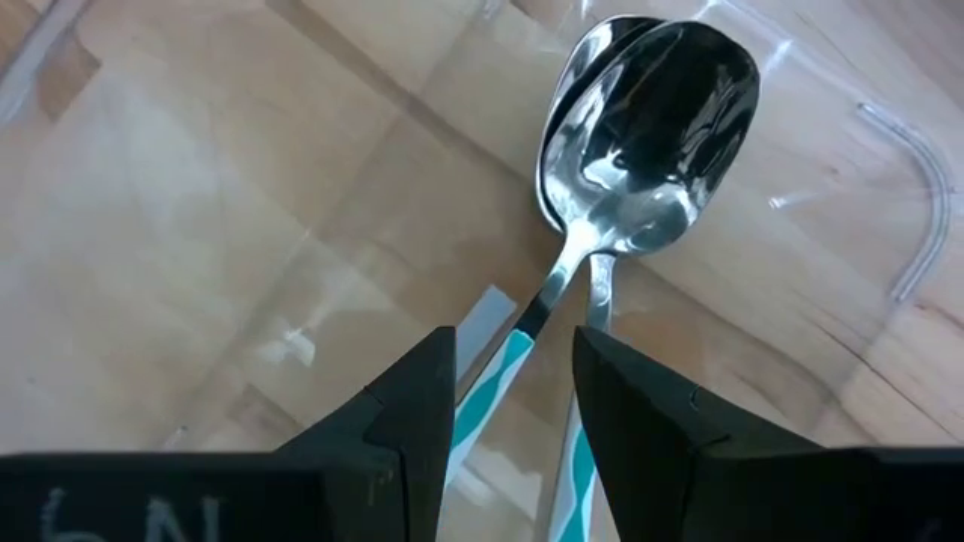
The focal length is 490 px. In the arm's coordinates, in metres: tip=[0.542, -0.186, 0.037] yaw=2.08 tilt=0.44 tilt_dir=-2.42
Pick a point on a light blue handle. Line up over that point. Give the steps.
Light blue handle: at (487, 392)
Going straight down, the gripper lands at: (526, 342)
Error right in the image ≈ -0.010 m
Error up in the image ≈ -0.013 m
Image right, in the arm's axes = (cos(yaw), sin(yaw)) = (cos(2.08), sin(2.08)) = (-0.487, 0.873)
Image up, in the arm's axes = (-sin(yaw), cos(yaw)) = (-0.873, -0.487)
Move = error right × image right + error up × image up = -0.010 × (-0.487, 0.873) + (-0.013) × (-0.873, -0.487) = (0.016, -0.002) m
Target = tip + move = (0.542, -0.186) + (0.016, -0.002) = (0.558, -0.188) m
Length of the move = √(0.016² + (-0.002)²) = 0.016 m
Lined up already (within 0.02 m)? 0.016 < 0.02, so yes
